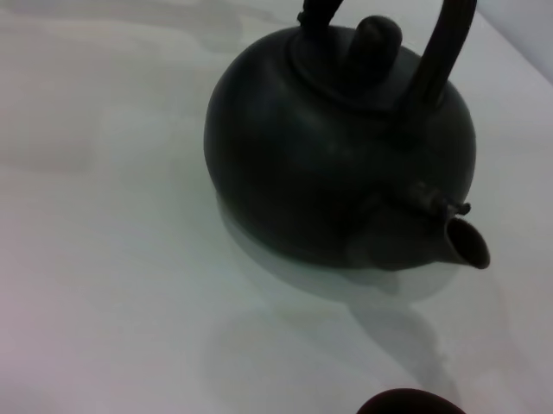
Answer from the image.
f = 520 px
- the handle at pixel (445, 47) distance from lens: 179 mm
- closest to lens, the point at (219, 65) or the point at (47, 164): the point at (47, 164)
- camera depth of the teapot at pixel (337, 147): 195 mm
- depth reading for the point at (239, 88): 218 mm
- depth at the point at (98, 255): 230 mm
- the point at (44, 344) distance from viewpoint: 196 mm
